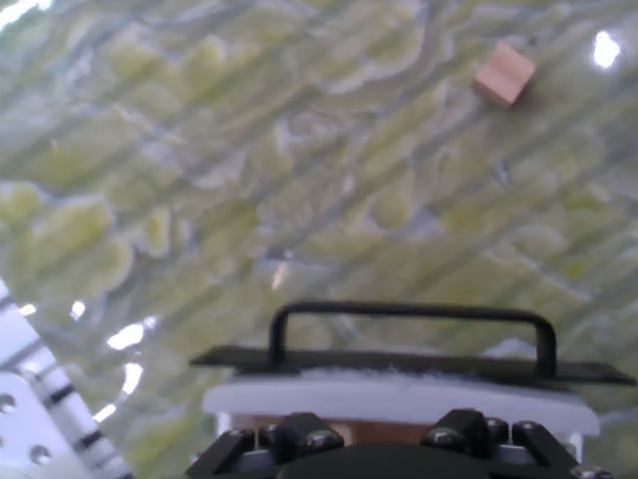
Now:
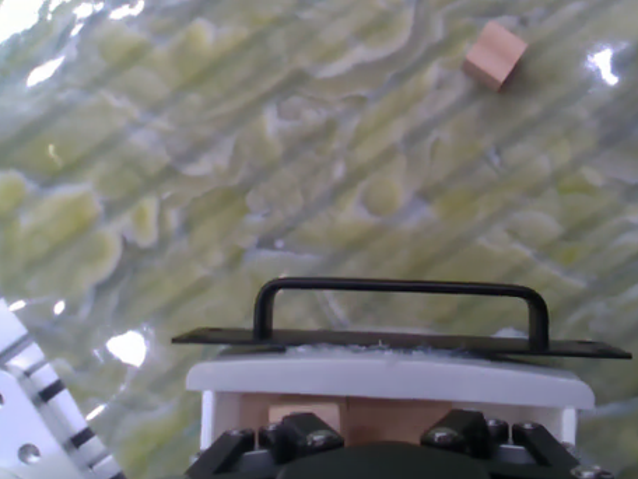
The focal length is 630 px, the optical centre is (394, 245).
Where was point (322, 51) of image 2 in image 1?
[333, 65]
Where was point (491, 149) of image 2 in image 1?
[499, 164]
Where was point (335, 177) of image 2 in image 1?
[344, 190]
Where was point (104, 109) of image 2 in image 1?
[116, 121]
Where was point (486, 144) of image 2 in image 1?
[494, 160]
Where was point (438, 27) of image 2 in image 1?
[448, 46]
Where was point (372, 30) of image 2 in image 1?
[383, 45]
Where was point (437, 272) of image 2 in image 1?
[444, 285]
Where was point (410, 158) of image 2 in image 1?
[419, 173]
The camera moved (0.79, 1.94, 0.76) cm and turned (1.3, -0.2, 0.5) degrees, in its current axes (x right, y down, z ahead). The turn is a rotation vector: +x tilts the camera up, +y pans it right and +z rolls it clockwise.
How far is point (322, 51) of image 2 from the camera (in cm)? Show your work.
Match in image 1: (333, 65)
Lens distortion: small
With the camera's turn undone = (333, 65) rotated by (-1.3, 0.2, -0.5) degrees = (334, 81)
Shift in y = 81 − 51 = 30 px
Pixels from centre = 81 − 245 = -164 px
Depth = (focal length × move down − pixels from centre × move ahead) / shift = (630 × 1.94 − (-164) × 0.76) / 30 = (1222.2 − (-124.64)) / 30 = 1346.84 / 30 = 44.9 cm
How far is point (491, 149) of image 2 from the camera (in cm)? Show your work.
Match in image 1: (499, 164)
Lens distortion: small
With the camera's turn undone = (499, 164) rotated by (-1.3, 0.2, -0.5) degrees = (500, 178)
Shift in y = 178 − 149 = 29 px
Pixels from centre = 178 − 245 = -67 px
Depth = (focal length × move down − pixels from centre × move ahead) / shift = (630 × 1.94 − (-67) × 0.76) / 29 = (1222.2 − (-50.92)) / 29 = 1273.12 / 29 = 43.9 cm
